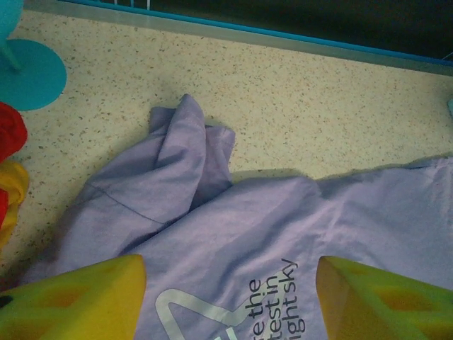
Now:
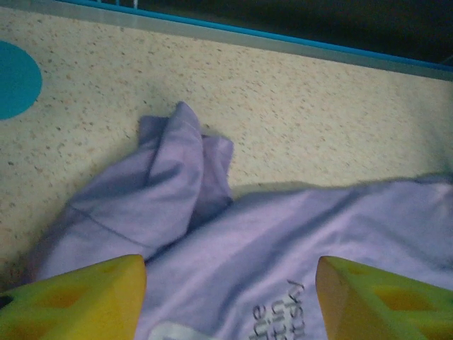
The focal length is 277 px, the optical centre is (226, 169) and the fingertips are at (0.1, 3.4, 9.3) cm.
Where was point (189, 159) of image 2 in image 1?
[193, 146]
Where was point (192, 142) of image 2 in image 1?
[196, 131]
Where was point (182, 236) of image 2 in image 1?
[186, 213]
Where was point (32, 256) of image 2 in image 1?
[59, 225]
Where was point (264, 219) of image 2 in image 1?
[260, 201]
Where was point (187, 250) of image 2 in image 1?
[190, 226]
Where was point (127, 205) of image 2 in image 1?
[138, 185]
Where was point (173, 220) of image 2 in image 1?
[178, 199]
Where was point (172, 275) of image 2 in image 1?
[176, 247]
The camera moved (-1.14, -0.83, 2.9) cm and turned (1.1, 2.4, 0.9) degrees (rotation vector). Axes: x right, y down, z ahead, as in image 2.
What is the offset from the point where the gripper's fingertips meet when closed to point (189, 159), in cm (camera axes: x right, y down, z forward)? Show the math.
Match in image 1: (193, 146)
Lens distortion: small
Corrected for the turn = (193, 146) rotated by (-1.1, -2.4, -0.9) degrees = (181, 152)
Shift in x = 181 − 189 = -8 px, too small to triangulate
Estimated depth ≈ 23.2 cm
Right of the camera = (x − centre x) × depth / focal length = (189 − 226) × 23.2 / 277 = -3.1 cm
Down from the camera = (y − centre y) × depth / focal length = (159 − 169) × 23.2 / 277 = -0.8 cm
From the fingertips = (right, down, depth) − fingertips = (-3.1, -0.8, 23.2) − (0.1, 3.4, 9.3) = (-3.2, -4.2, 13.9) cm
Between the fingers? no
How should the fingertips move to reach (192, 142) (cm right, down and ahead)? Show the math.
Match in image 1: (196, 131)
Lens distortion: small
Corrected for the turn = (196, 131) rotated by (-1.1, -2.4, -0.9) degrees = (184, 137)
Shift in x = 184 − 192 = -8 px, too small to triangulate
Estimated depth ≈ 23.2 cm
Right of the camera = (x − centre x) × depth / focal length = (192 − 226) × 23.2 / 277 = -2.8 cm
Down from the camera = (y − centre y) × depth / focal length = (142 − 169) × 23.2 / 277 = -2.3 cm
From the fingertips = (right, down, depth) − fingertips = (-2.8, -2.3, 23.2) − (0.1, 3.4, 9.3) = (-2.9, -5.7, 13.9) cm
Between the fingers? no
